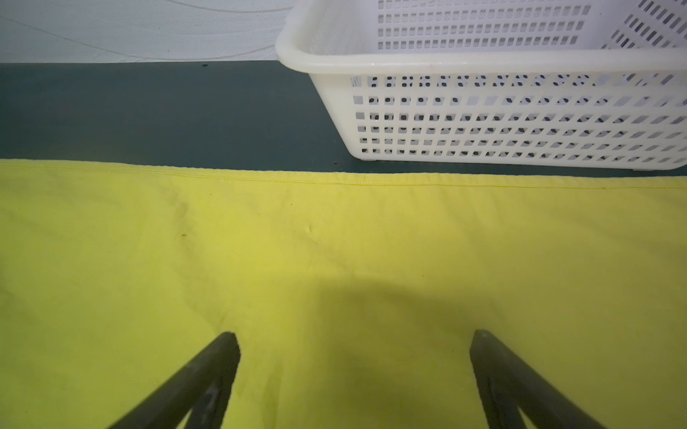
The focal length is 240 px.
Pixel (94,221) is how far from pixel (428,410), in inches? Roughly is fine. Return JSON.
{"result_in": 12}
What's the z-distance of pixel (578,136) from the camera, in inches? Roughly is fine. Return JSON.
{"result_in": 7}
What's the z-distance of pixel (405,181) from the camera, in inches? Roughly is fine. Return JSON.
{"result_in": 9}
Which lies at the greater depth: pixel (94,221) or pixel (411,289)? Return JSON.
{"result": "pixel (94,221)"}
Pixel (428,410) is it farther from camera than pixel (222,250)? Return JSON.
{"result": false}
